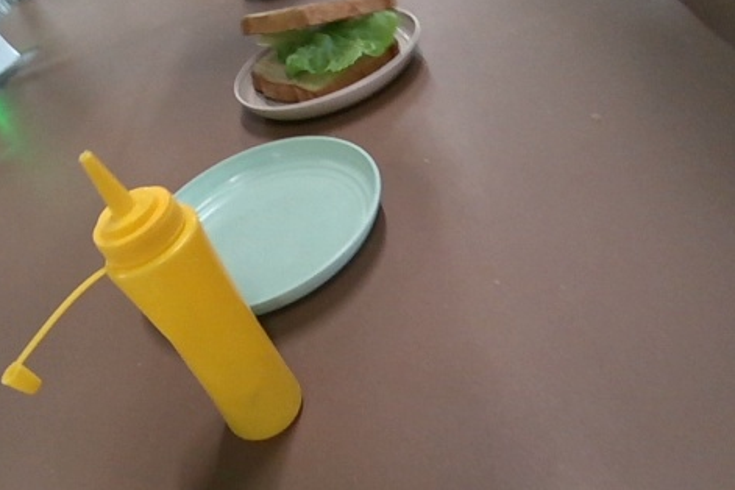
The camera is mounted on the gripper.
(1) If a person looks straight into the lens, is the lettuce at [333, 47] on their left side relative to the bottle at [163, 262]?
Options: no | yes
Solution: yes
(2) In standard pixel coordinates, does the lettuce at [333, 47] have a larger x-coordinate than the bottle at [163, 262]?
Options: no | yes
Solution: yes
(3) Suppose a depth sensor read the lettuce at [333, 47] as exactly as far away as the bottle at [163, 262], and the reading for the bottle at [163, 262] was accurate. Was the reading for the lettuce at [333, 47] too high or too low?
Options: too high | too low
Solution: too low
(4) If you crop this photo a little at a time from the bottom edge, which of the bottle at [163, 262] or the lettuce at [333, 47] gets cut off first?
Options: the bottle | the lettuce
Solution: the bottle
